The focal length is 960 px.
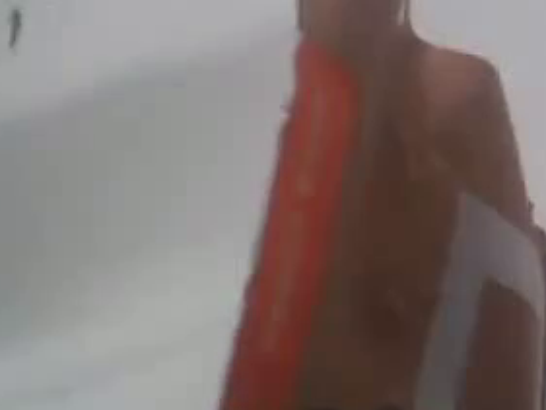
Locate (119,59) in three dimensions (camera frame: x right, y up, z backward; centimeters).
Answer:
(-5.5, 5.3, -35.4)

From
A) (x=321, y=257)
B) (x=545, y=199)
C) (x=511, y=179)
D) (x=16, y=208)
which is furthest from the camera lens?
(x=16, y=208)

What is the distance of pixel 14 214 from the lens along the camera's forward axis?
34.3 centimetres

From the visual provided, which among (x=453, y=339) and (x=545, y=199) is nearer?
(x=453, y=339)

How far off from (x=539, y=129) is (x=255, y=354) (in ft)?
0.673

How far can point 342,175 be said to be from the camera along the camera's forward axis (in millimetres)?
135

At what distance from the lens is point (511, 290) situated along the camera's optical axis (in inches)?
7.94

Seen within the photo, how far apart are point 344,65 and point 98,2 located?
242 mm

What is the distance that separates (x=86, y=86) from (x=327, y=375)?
24.0cm

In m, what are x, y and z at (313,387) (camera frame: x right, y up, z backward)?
(0.006, -0.025, -0.130)

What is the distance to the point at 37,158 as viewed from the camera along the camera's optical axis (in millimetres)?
348

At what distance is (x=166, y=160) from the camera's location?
0.335m

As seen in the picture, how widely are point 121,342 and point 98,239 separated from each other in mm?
38

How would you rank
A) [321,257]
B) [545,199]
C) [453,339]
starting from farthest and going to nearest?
[545,199] > [453,339] > [321,257]

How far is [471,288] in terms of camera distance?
18.6 cm

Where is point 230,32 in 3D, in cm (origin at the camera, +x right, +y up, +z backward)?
(-1.5, 6.2, -34.6)

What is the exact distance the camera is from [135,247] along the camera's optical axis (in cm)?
32.6

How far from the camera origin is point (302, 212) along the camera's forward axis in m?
0.129

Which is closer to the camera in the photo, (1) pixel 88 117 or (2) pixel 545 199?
(2) pixel 545 199

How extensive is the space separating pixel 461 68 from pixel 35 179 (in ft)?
0.650

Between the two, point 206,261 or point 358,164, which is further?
point 206,261

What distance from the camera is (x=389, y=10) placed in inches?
6.12

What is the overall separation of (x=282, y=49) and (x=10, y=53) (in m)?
0.105
